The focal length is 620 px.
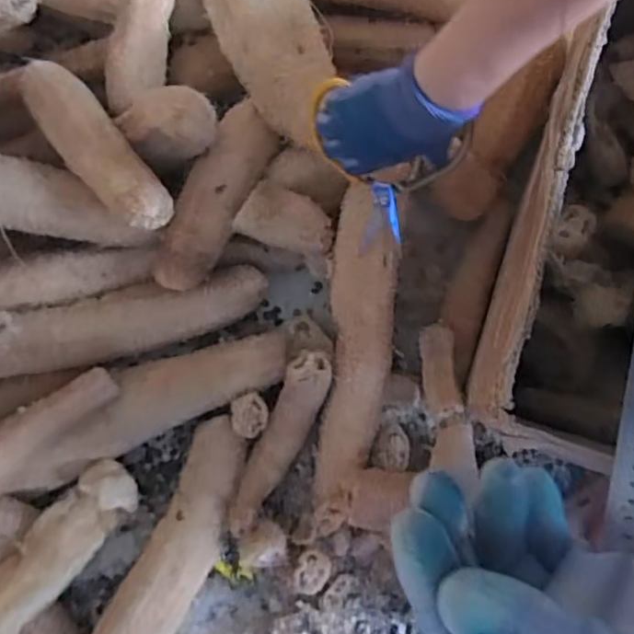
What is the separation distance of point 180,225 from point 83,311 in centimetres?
14.8

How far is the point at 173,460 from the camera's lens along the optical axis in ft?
2.47

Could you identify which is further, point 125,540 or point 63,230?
point 125,540

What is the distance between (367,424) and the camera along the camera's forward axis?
0.67 metres

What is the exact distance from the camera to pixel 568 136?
40.3 cm

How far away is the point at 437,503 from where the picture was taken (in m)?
0.21

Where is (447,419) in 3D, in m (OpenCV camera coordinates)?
(0.134, 0.098, 0.619)

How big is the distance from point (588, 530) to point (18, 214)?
639 mm

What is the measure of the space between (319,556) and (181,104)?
1.495 ft

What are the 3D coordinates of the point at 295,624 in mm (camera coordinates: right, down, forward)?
(-13, 302, 676)

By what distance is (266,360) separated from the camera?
2.221 ft

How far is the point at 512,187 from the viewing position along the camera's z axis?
2.191 ft

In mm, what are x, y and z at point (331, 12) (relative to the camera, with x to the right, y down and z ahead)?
(20, -373, 717)

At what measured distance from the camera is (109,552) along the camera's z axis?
29.71 inches

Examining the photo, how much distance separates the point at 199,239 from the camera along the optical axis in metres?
0.65

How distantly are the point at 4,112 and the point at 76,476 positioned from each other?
0.41 metres

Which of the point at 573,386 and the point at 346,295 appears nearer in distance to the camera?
the point at 573,386

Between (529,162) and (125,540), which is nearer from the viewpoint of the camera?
(529,162)

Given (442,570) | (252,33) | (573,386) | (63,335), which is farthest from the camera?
(63,335)

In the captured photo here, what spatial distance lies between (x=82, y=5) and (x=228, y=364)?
45.1 centimetres

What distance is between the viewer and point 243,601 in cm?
72.6

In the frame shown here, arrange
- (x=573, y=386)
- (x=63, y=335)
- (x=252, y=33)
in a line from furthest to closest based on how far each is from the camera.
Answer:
(x=63, y=335) → (x=252, y=33) → (x=573, y=386)

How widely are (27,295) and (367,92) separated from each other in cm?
43.3
